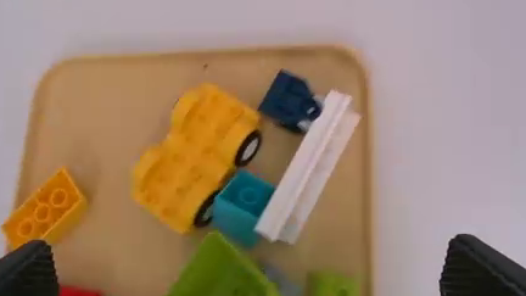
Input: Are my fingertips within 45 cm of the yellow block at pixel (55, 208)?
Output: Yep.
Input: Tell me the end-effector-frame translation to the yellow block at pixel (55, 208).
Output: Left 14.4 cm, down 16.0 cm, forward 20.8 cm.
